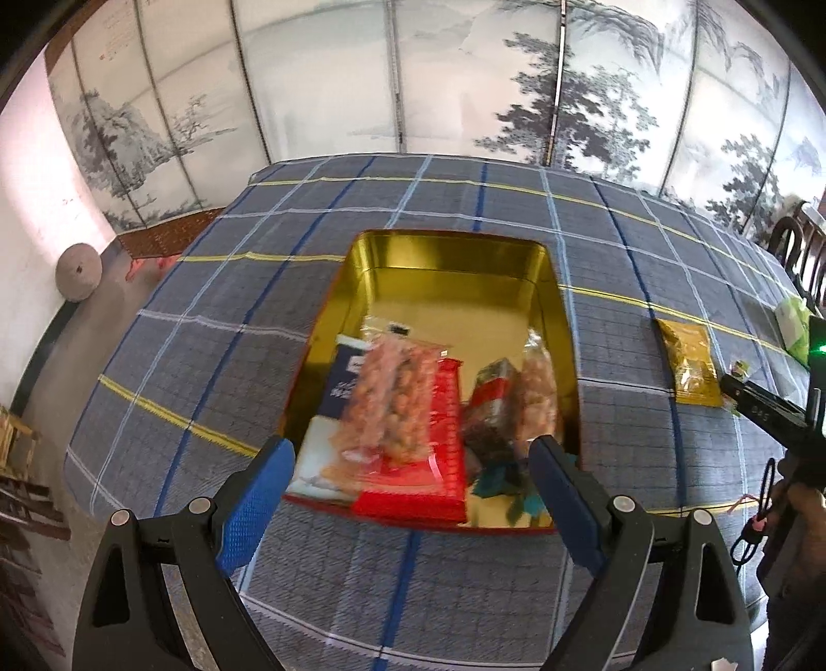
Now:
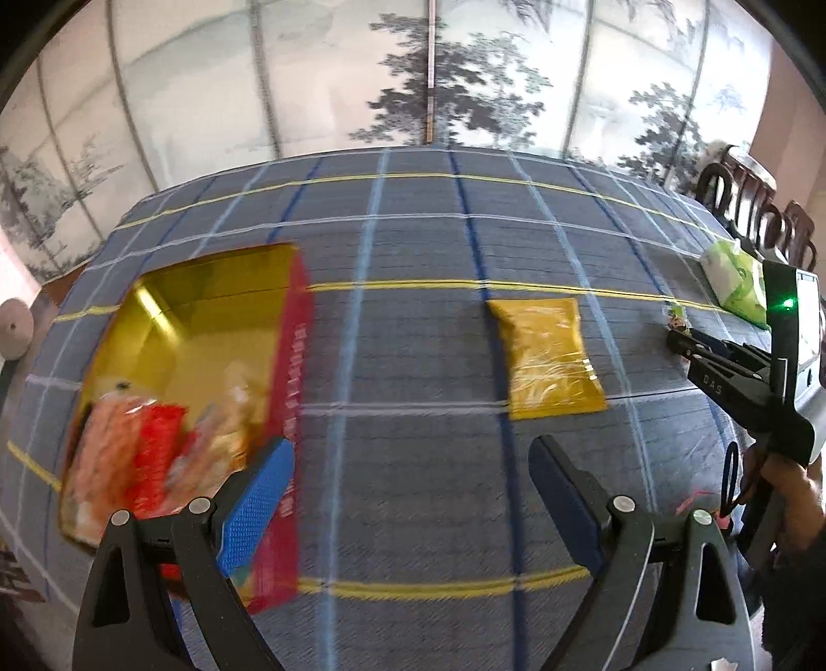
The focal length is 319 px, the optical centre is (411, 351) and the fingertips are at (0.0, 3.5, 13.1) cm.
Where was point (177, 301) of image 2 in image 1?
[387, 263]
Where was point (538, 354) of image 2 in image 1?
[691, 360]
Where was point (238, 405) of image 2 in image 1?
[545, 362]
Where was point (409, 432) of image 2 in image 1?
[622, 402]
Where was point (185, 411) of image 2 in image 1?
[460, 365]
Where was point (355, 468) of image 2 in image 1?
[592, 424]
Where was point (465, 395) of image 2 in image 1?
[650, 382]
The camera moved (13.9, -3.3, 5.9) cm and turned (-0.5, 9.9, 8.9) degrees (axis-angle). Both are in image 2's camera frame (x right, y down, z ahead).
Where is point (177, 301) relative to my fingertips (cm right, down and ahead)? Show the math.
Same point in image 1: (387, 263)
Lens distortion: too large to triangulate
Depth ≈ 24.1 cm
Right of the camera ≈ -22.4 cm
Down from the camera ≈ -4.8 cm
From the fingertips = (right, down, depth) - fingertips = (-22.4, -4.8, 24.1) - (0.0, 3.5, 13.1) = (-22.4, -8.3, 11.0) cm
Is that point where the fingertips would close? no
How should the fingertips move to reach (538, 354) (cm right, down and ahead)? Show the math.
Same point in image 1: (691, 360)
Lens distortion: too large to triangulate
Depth ≈ 19.9 cm
Right of the camera ≈ 8.4 cm
Down from the camera ≈ 0.2 cm
From the fingertips = (right, down, depth) - fingertips = (8.4, 0.2, 19.9) - (0.0, 3.5, 13.1) = (8.4, -3.3, 6.8) cm
Is that point where the fingertips would close? no
